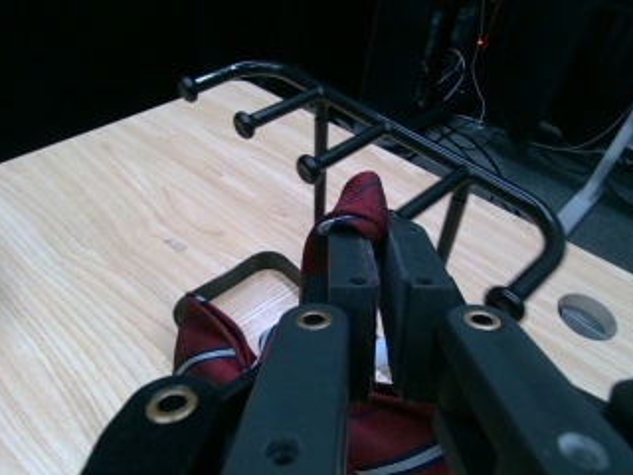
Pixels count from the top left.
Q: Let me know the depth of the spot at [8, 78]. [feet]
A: 2.6
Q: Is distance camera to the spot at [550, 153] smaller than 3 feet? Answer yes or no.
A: No.
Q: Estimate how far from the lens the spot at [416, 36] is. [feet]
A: 4.7
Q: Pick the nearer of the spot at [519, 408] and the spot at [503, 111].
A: spot at [519, 408]
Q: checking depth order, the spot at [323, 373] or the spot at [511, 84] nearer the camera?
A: spot at [323, 373]
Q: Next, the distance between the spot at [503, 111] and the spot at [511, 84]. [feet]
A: 0.4
